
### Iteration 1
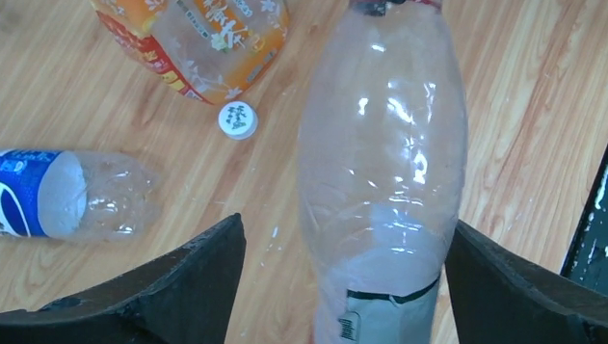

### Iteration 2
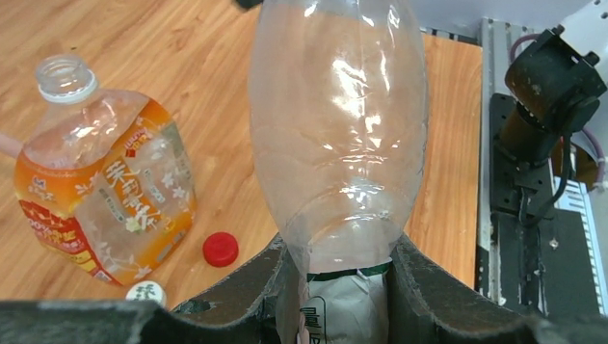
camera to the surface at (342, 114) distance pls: 9.7 centimetres
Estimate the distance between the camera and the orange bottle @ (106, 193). 31.3 centimetres
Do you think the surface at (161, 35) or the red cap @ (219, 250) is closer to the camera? the red cap @ (219, 250)
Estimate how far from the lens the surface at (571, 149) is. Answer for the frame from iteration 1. 31.0 centimetres
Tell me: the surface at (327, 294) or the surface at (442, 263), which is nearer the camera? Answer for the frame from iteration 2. the surface at (327, 294)
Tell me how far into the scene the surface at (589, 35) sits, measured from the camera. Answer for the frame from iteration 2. 36.1 centimetres
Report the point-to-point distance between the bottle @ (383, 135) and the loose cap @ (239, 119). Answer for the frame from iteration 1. 24.8 centimetres
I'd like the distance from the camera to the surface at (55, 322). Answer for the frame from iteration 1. 6.0 centimetres
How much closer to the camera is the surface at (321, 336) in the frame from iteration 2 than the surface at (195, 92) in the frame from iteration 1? 22.0 centimetres
